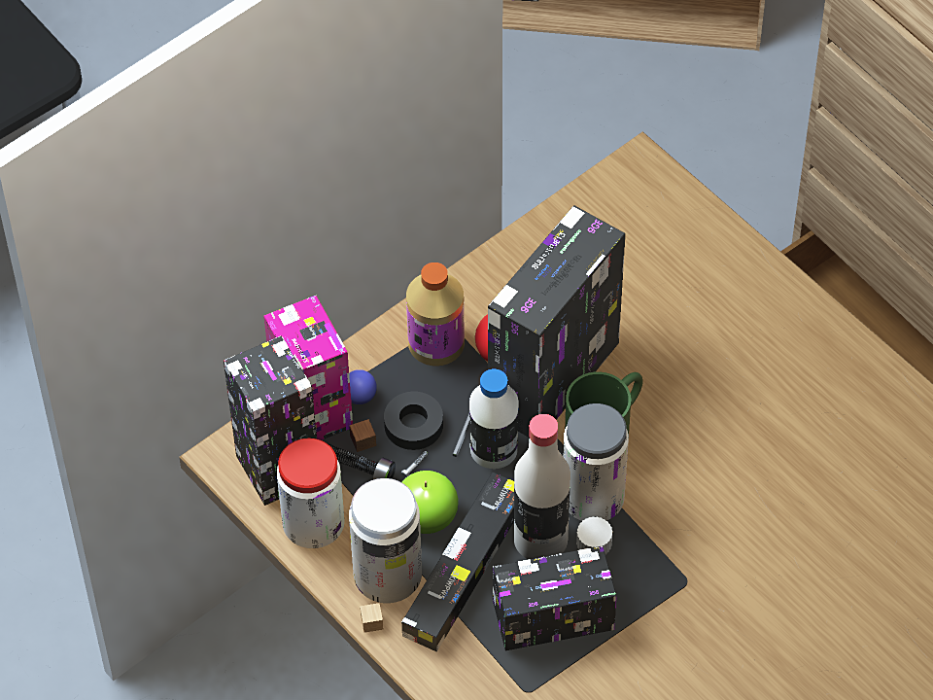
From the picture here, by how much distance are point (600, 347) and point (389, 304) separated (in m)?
0.723

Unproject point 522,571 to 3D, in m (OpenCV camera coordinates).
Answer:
(0.060, 0.237, 3.196)

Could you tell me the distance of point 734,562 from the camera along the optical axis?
329.0 centimetres

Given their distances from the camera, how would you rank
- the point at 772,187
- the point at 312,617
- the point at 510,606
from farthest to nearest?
1. the point at 772,187
2. the point at 312,617
3. the point at 510,606

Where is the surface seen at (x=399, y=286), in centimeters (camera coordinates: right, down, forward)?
(-9.1, -8.7, 406.0)

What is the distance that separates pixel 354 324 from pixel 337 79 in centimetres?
52.0

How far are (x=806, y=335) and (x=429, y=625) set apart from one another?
593 millimetres

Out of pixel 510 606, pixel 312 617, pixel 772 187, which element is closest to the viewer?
pixel 510 606

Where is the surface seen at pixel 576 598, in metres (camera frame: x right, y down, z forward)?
(0.118, 0.265, 3.176)

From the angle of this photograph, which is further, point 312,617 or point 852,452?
point 312,617

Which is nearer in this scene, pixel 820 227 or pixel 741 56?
pixel 820 227

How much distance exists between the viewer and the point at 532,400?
3313mm

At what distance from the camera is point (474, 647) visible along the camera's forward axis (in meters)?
3.232

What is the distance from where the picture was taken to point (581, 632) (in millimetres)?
3228

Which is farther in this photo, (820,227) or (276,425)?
(820,227)

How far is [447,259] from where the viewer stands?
4.102 m

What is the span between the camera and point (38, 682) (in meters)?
4.239

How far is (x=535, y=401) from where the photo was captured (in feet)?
10.856

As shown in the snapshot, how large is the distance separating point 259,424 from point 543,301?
334mm

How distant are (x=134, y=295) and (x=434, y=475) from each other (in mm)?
538

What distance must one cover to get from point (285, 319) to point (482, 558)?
1.122 feet

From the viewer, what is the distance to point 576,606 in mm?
3178

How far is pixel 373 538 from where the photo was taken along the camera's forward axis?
3.149 metres
